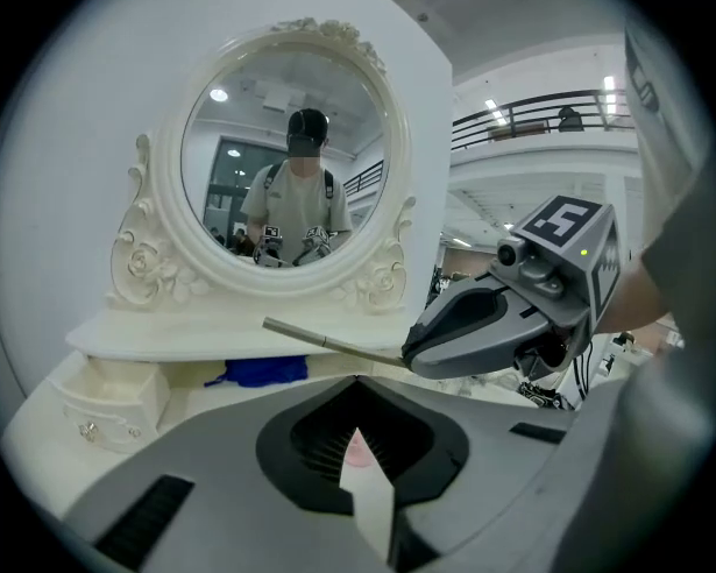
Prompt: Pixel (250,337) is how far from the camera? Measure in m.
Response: By my estimate, pixel (250,337) is 0.258 m from the camera.

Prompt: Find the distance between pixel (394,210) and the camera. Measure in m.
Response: In camera coordinates, pixel (394,210) has a depth of 0.402 m.

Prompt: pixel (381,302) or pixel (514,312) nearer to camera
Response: Checking pixel (381,302) against pixel (514,312), the one with less depth is pixel (514,312).

